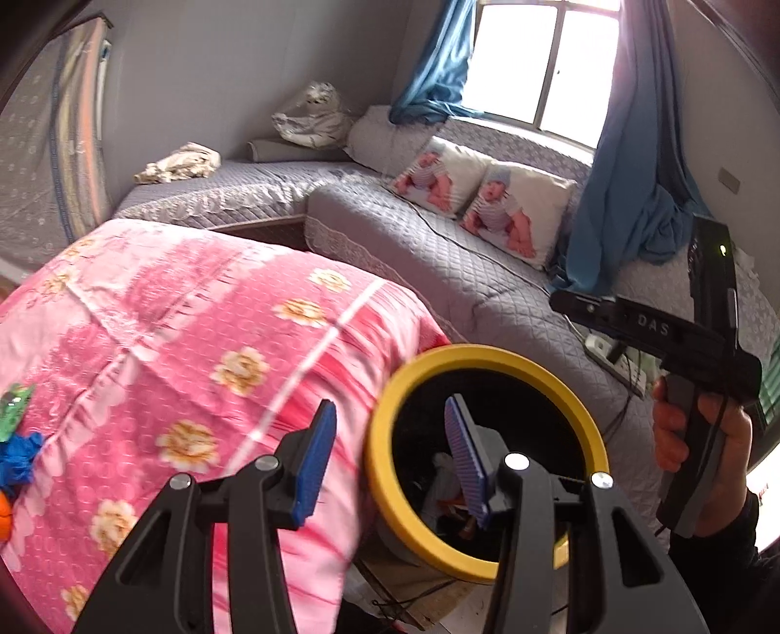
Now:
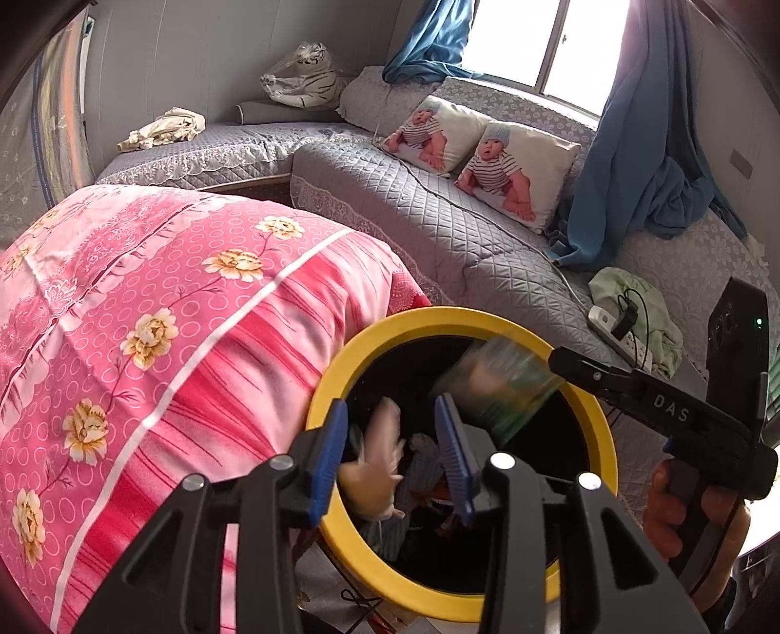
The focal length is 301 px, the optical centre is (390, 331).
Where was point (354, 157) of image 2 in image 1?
[367, 201]
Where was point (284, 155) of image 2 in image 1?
[299, 196]
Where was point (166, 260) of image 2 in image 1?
[235, 304]
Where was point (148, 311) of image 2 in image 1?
[232, 348]
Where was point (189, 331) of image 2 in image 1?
[277, 366]
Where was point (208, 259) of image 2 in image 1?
[276, 307]
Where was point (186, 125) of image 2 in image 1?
[203, 161]
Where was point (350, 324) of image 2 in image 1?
[392, 360]
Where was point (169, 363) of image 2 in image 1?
[265, 391]
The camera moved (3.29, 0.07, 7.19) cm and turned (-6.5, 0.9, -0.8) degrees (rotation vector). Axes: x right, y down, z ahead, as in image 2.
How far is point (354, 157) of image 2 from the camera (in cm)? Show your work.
Same point in image 1: (367, 201)
Lens distortion: too large to triangulate
Depth ≈ 96.5 cm
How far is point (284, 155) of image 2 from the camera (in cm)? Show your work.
Same point in image 1: (299, 196)
Lens distortion: too large to triangulate
Depth ≈ 107.8 cm
